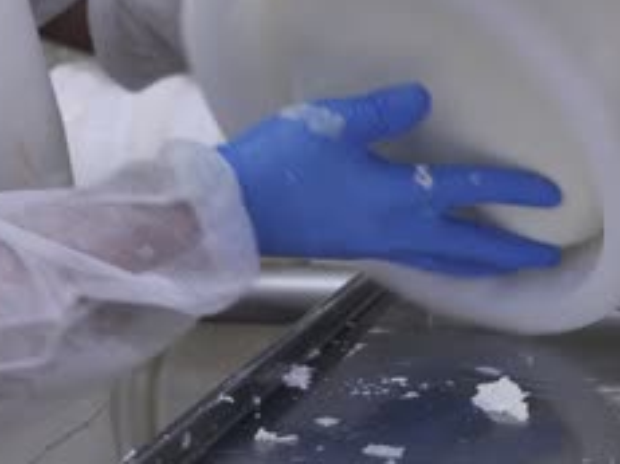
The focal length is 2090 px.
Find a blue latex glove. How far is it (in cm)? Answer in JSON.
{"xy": [377, 194], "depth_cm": 113.1}
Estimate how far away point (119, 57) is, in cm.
157.9
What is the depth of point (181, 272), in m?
1.08
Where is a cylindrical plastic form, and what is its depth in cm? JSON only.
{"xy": [479, 36], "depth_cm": 112.1}
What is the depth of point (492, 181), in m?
1.12
